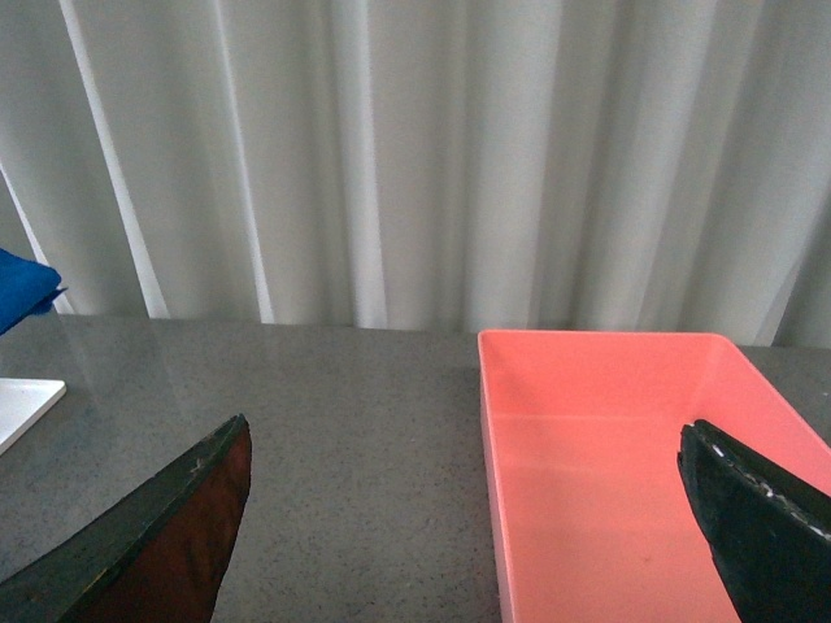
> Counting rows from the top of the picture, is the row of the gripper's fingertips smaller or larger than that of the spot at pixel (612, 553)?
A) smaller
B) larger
A
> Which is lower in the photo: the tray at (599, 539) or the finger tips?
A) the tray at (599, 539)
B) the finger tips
A
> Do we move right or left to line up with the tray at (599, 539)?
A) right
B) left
A
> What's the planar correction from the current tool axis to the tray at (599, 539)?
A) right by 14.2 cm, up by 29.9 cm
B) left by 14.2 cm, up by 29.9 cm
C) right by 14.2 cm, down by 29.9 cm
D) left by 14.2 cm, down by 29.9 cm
C
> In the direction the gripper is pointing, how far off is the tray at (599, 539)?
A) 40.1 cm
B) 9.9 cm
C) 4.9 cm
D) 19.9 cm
D
